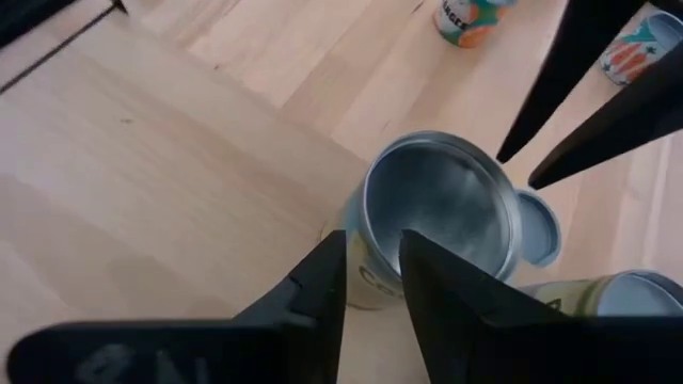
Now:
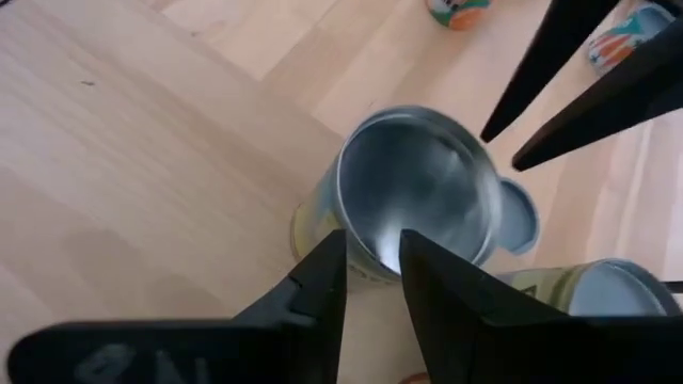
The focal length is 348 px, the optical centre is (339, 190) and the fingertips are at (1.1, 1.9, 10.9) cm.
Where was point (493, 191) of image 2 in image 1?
[512, 207]
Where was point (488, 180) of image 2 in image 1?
[506, 198]
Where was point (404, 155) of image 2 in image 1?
[425, 177]
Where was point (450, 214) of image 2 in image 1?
[471, 230]
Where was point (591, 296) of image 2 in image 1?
[618, 307]
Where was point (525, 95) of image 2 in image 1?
[537, 119]
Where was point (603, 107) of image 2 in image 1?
[612, 128]
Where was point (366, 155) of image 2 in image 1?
[389, 178]
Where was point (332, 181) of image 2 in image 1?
[359, 206]
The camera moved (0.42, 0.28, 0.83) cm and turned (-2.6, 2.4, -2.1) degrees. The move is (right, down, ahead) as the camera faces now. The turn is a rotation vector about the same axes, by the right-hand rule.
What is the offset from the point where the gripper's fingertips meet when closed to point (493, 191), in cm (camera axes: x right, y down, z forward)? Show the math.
Match in image 1: (512, 207)
Lens distortion: small
Corrected for the turn = (512, 207) rotated by (2.6, -2.4, 2.1) degrees = (493, 197)
Disparity in y = 197 - 191 = 6 px, too small to triangulate
Estimated depth ≈ 13.5 cm
Right of the camera = (x - centre x) · depth / focal length = (493 - 339) · 13.5 / 348 = 6.0 cm
Down from the camera = (y - centre y) · depth / focal length = (191 - 190) · 13.5 / 348 = 0.0 cm
Offset = (right, down, depth) - fingertips = (6.0, 0.0, 13.5) - (1.1, 1.9, 10.9) = (4.9, -1.9, 2.6) cm
Between the fingers? no
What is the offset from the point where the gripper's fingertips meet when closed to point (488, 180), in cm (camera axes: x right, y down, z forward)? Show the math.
Match in image 1: (506, 198)
Lens distortion: small
Corrected for the turn = (506, 198) rotated by (2.6, -2.4, 2.1) degrees = (488, 188)
Disparity in y = 188 - 180 = 8 px, too small to triangulate
Estimated depth ≈ 13.6 cm
Right of the camera = (x - centre x) · depth / focal length = (488 - 339) · 13.6 / 348 = 5.8 cm
Down from the camera = (y - centre y) · depth / focal length = (180 - 190) · 13.6 / 348 = -0.4 cm
Offset = (right, down, depth) - fingertips = (5.8, -0.4, 13.6) - (1.1, 1.9, 10.9) = (4.7, -2.3, 2.7) cm
Between the fingers? no
